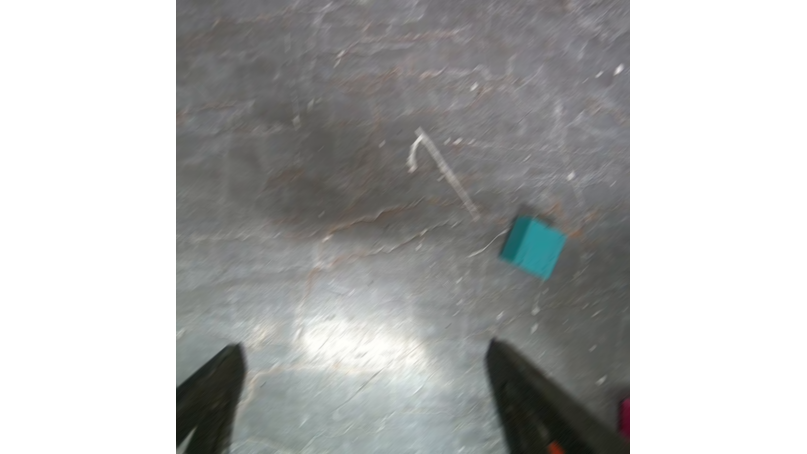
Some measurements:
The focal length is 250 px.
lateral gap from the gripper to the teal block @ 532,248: 108 millimetres right
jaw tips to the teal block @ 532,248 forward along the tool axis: 76 millimetres
